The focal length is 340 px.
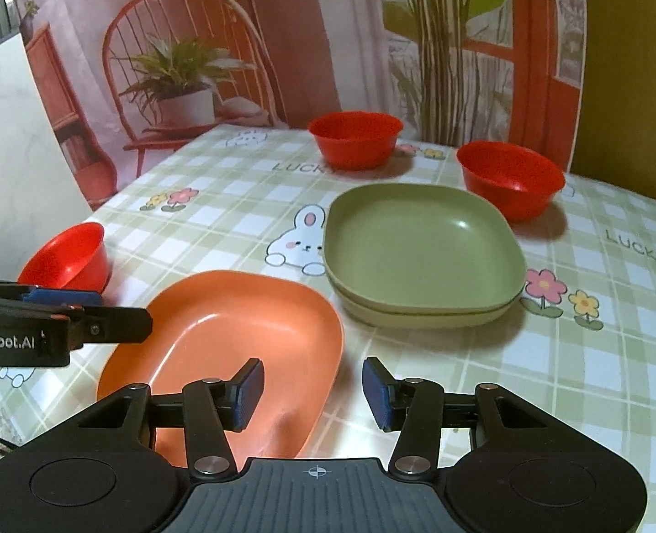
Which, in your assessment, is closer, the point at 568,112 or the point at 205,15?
the point at 568,112

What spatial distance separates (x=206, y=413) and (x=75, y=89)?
97.1 cm

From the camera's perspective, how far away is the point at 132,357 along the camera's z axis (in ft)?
0.619

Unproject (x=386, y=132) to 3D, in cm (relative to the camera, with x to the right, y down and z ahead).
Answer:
(7.9, -18.1, 43.2)

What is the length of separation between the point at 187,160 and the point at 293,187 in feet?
0.772

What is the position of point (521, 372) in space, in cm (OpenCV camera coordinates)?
(13.1, 6.9, 19.5)

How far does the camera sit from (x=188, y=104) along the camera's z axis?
643mm

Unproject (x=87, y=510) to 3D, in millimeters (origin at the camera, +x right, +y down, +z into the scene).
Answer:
(-38, 38, 33)

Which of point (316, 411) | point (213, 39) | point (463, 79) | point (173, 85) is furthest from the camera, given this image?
point (173, 85)

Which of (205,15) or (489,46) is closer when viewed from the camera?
(489,46)

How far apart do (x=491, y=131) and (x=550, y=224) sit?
23.8 cm

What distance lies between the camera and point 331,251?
0.254 m

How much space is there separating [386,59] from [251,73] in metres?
0.255

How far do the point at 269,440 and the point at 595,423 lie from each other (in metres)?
0.215

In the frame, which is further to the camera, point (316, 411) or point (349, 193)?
point (349, 193)

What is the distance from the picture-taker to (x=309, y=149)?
48.5cm

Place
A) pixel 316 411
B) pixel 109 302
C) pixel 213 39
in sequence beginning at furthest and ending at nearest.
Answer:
1. pixel 213 39
2. pixel 109 302
3. pixel 316 411

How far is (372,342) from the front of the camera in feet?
0.742

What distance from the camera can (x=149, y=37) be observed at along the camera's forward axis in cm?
51.1

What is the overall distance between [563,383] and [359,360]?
0.478ft

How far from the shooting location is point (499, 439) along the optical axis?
0.059 m

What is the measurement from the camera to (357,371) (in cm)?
21.1

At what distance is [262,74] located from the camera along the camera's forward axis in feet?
1.831
